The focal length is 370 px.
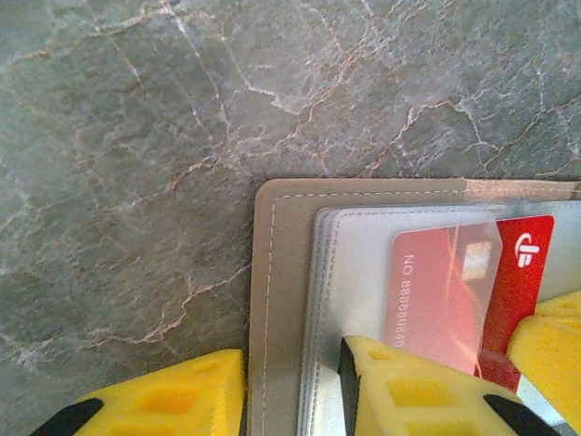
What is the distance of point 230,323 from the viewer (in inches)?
3.60

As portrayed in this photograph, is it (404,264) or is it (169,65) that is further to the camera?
(404,264)

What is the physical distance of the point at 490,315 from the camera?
0.356ft

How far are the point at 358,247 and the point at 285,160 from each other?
0.092 feet

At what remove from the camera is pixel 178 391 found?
0.232 ft

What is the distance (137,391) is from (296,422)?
5.7cm

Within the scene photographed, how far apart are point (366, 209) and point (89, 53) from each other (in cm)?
6.6

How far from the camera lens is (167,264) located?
0.082 meters

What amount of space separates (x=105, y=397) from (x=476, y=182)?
104 mm

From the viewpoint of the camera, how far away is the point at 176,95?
7.2 cm

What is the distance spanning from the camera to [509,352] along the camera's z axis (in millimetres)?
116

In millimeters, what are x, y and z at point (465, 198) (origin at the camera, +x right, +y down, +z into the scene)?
(49, -6, 103)

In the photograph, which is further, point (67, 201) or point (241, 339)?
point (241, 339)

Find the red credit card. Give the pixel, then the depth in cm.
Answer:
(458, 294), 10.3 cm

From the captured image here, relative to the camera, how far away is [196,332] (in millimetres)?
89

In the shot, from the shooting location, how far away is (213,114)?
0.249 feet

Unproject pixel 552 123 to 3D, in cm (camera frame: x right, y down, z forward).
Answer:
(7.8, -2.8, 10.8)

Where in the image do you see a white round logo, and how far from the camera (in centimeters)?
(525, 249), 10.5 centimeters
